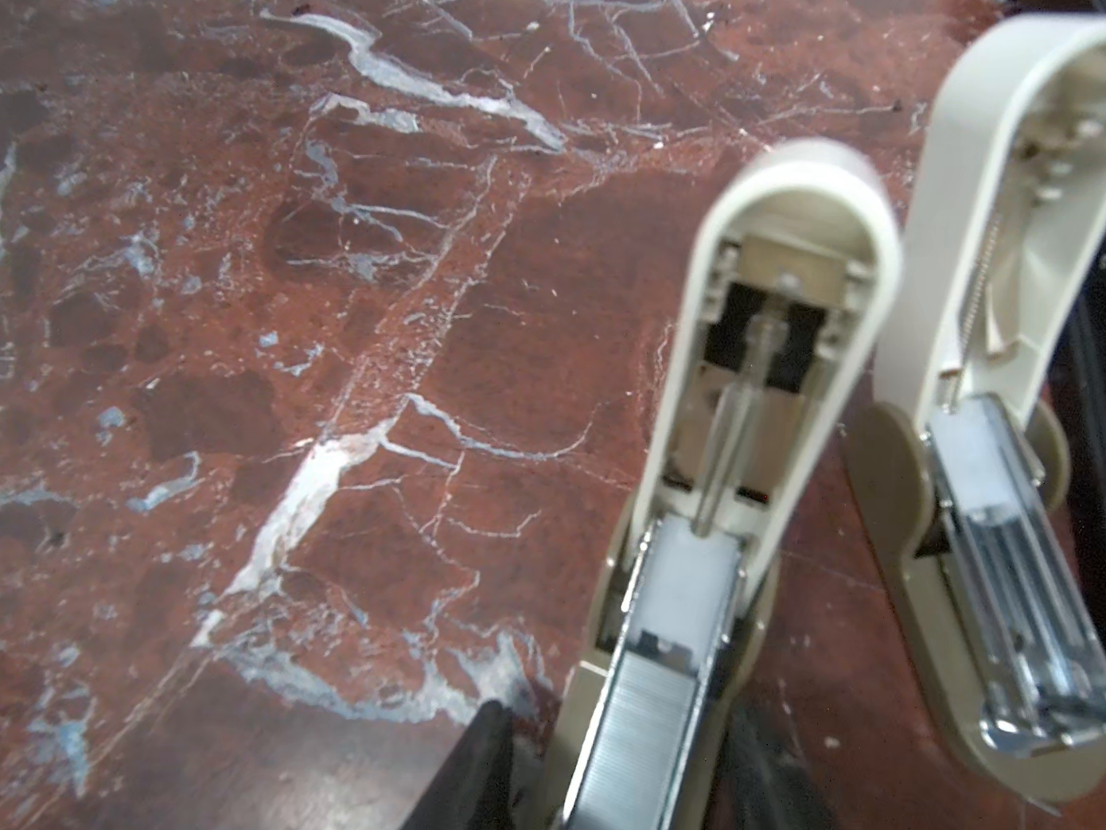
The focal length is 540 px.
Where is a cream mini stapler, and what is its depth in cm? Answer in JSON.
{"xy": [1049, 95], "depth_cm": 7.0}
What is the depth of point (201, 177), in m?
0.16
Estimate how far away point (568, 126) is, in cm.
16.3
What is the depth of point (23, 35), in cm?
18.7
